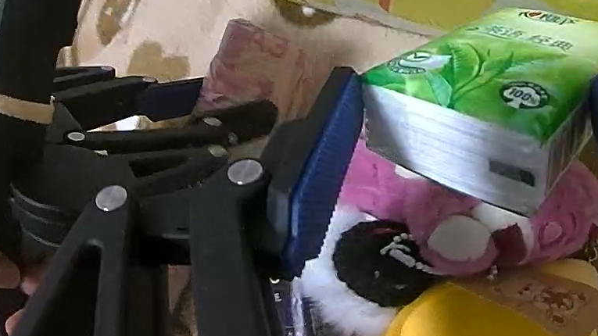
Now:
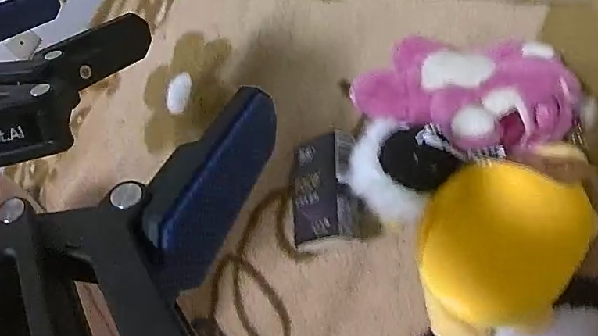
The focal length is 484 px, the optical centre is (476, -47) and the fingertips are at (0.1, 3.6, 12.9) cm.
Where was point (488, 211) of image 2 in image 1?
[466, 335]
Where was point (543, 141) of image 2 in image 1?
[548, 261]
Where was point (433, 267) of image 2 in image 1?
out of view
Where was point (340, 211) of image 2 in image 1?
[293, 311]
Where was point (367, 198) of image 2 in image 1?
[316, 304]
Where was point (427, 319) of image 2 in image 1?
out of view
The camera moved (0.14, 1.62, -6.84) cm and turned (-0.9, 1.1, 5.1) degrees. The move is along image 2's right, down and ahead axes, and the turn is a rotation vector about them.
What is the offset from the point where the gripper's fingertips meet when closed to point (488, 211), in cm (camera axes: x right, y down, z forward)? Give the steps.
Same point in image 1: (466, 335)
Lens distortion: too large to triangulate
Estimated depth: about 19.3 cm
Right of the camera: about 0.5 cm
Down from the camera: about 11.5 cm
From the fingertips = (right, down, depth) - fingertips = (0.5, 11.5, 19.3) - (0.1, 3.6, 12.9) = (0.4, 7.9, 6.4) cm
Is that point where the fingertips would close? no
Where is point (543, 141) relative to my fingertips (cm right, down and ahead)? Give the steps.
Same point in image 1: (548, 261)
Lens distortion: too large to triangulate
Estimated depth: about 22.1 cm
Right of the camera: about 3.3 cm
Down from the camera: about 9.1 cm
From the fingertips = (right, down, depth) - fingertips = (3.3, 9.1, 22.1) - (0.1, 3.6, 12.9) = (3.2, 5.5, 9.2) cm
Is that point where the fingertips would close? no
